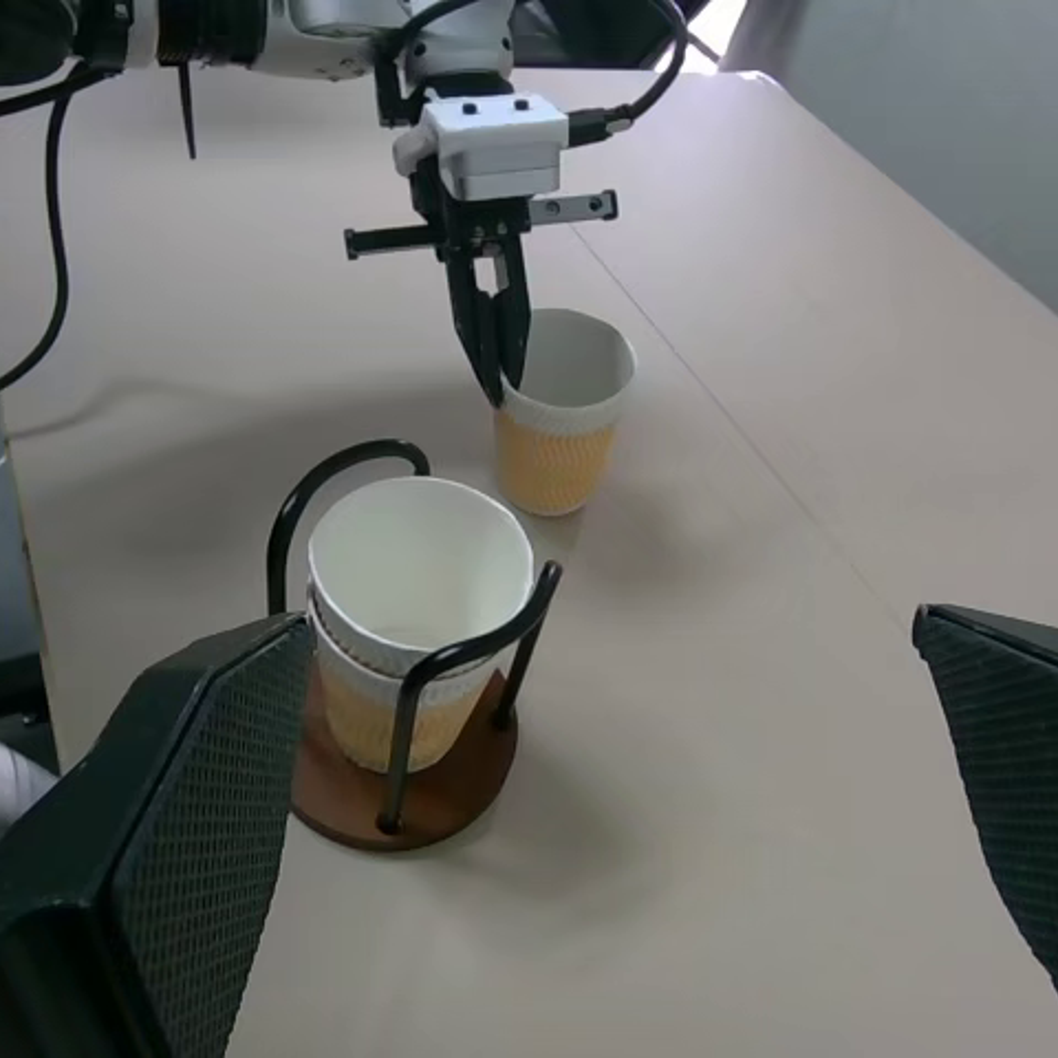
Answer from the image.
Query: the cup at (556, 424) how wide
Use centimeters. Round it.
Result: Something like 6 cm.
